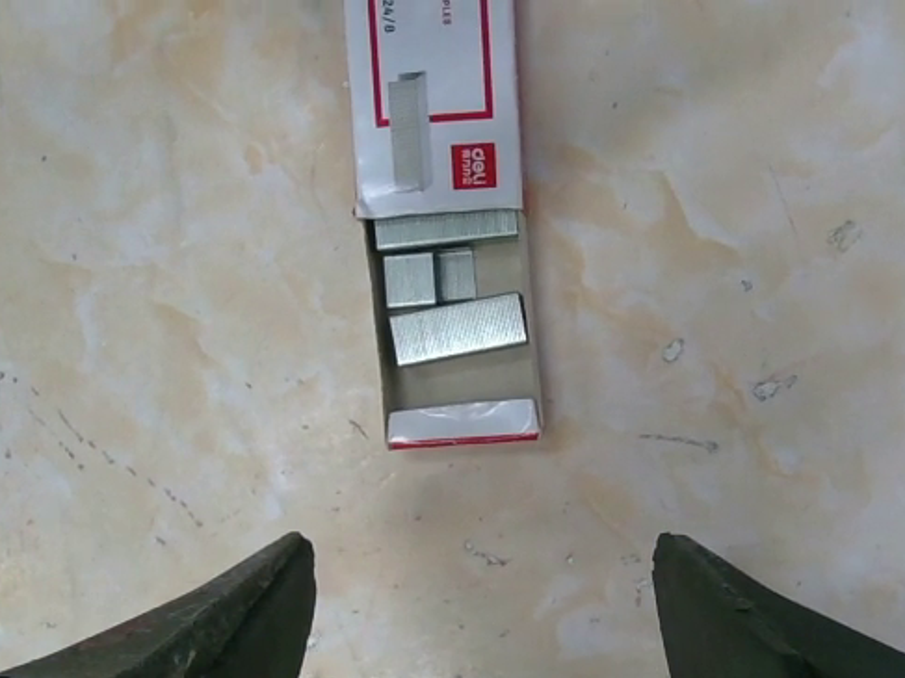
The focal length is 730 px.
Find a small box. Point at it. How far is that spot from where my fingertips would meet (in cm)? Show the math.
Where the fingertips would meet: at (488, 549), depth ≈ 14.9 cm
Small box: at (435, 91), depth ≈ 16.2 cm
Forward = object depth - fingertip depth = 16.2 - 14.9 = 1.3 cm
Right of the fingertips ≈ -1.2 cm
Down from the fingertips ≈ -10.0 cm
Total distance = √(forward² + right² + down²) = √(1.3² + (-1.2)² + (-10.0)²) = 10.2 cm
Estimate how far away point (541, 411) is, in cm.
18.1
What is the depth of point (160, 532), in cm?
19.4
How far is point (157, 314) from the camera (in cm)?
18.7
